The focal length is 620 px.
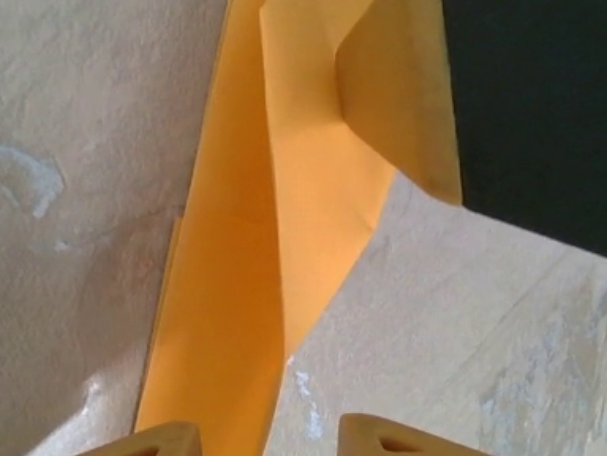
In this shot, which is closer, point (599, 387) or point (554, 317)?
point (554, 317)

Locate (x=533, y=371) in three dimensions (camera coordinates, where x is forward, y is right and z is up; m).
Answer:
(0.222, 0.080, -0.050)

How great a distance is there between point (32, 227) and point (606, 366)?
9.96 inches

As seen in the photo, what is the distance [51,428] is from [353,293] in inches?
2.94

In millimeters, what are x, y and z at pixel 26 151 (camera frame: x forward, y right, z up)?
(91, -42, 12)

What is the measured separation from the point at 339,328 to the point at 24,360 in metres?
0.07

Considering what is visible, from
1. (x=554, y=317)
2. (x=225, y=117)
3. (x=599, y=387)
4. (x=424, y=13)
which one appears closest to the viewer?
(x=424, y=13)

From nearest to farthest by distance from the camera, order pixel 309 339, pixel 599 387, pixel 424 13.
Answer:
pixel 424 13 < pixel 309 339 < pixel 599 387

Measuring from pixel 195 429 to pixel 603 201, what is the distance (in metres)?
0.06

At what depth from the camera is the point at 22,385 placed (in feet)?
0.31

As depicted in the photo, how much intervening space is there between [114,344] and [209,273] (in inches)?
0.87

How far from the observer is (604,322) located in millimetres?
263

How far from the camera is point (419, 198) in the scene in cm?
16.3

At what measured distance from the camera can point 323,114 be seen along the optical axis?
0.13 metres

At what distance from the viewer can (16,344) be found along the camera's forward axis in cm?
9.4

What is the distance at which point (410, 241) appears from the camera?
162mm

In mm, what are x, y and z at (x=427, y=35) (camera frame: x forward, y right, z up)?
(85, 17, 26)

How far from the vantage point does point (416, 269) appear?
0.544 ft

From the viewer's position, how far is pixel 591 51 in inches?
2.73

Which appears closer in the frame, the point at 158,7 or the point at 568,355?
the point at 158,7

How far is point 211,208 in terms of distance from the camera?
4.55 inches

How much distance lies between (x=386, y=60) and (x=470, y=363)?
12.0 cm
